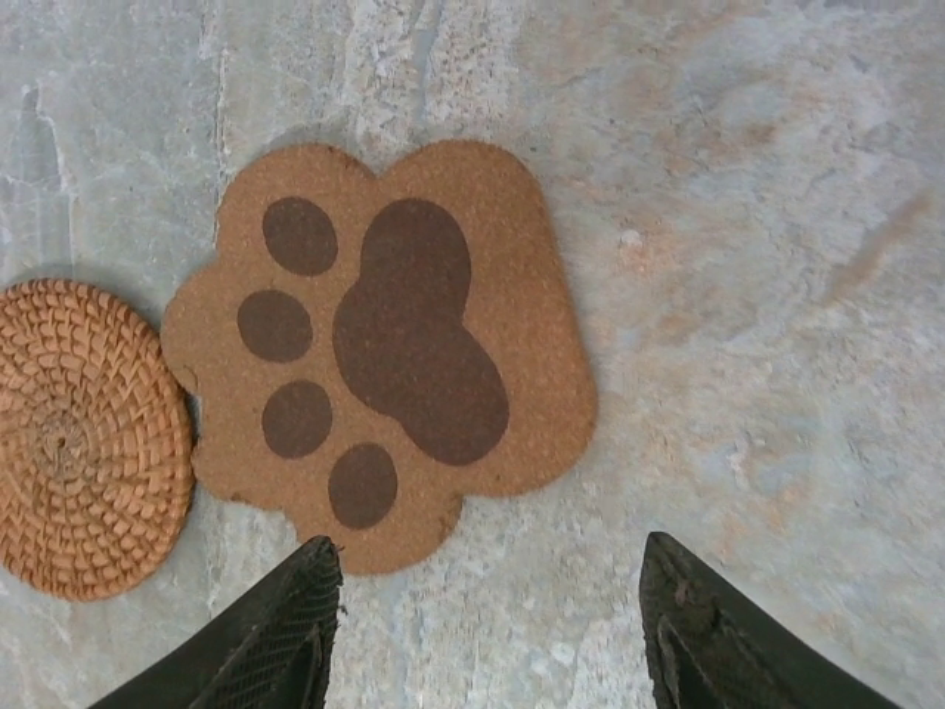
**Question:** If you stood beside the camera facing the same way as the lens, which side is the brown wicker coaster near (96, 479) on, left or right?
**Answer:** left

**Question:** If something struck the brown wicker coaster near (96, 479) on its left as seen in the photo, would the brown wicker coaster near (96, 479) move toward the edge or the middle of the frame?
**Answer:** the middle

